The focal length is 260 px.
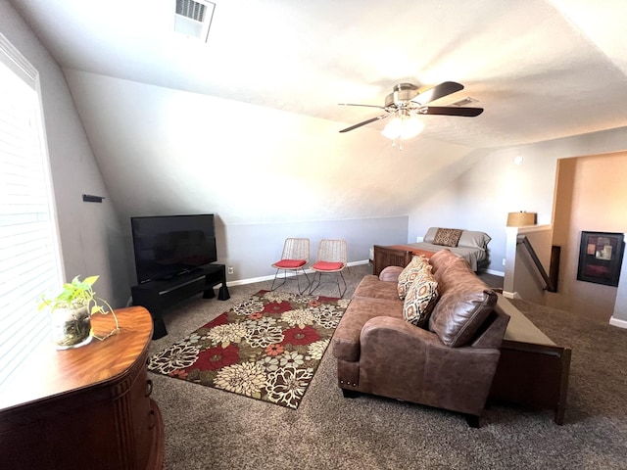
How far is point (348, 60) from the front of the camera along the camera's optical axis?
185cm

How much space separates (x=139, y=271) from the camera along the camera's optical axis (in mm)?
2914

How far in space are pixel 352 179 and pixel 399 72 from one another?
2362mm

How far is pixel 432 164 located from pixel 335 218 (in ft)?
6.76

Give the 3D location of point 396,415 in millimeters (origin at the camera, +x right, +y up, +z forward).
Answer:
(546, -1192, 1709)

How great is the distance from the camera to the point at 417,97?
6.33ft

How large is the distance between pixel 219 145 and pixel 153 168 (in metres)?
0.83

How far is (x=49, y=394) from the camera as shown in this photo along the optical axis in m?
0.85

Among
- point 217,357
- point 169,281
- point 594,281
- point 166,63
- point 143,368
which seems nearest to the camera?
point 143,368

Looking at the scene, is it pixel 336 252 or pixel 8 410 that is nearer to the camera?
pixel 8 410

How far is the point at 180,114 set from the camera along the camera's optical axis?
2.58 m

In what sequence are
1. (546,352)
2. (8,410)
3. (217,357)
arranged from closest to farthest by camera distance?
(8,410) < (546,352) < (217,357)

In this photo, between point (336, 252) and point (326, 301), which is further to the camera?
point (336, 252)

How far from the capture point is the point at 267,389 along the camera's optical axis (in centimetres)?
197

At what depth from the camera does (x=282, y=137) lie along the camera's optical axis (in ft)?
10.4

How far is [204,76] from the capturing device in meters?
2.12

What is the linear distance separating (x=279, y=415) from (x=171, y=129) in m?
2.79

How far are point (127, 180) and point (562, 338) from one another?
16.5 ft

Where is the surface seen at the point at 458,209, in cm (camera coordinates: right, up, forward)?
(318, 57, 566)

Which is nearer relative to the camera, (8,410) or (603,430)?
(8,410)

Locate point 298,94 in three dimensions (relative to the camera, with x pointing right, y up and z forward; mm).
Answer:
(-142, 1313, 2420)

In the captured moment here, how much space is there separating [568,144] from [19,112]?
6.27 meters

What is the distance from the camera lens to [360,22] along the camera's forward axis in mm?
1468
